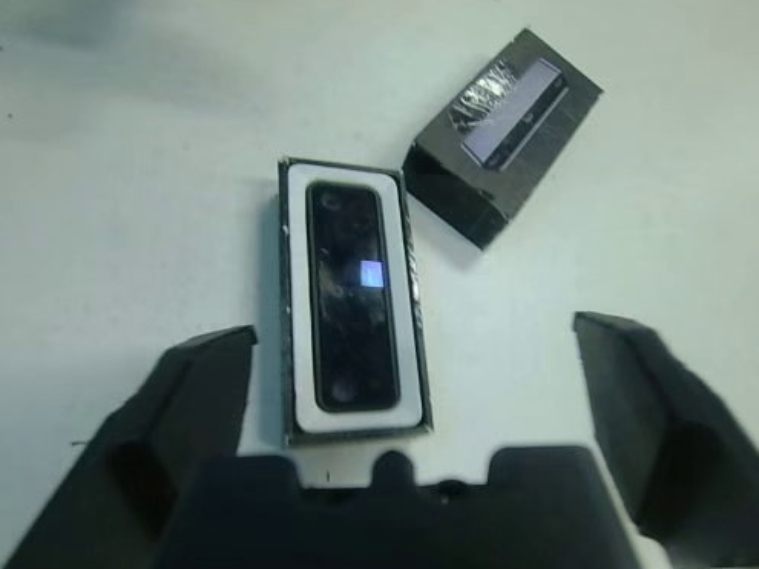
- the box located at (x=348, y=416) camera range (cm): 14
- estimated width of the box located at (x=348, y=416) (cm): 5
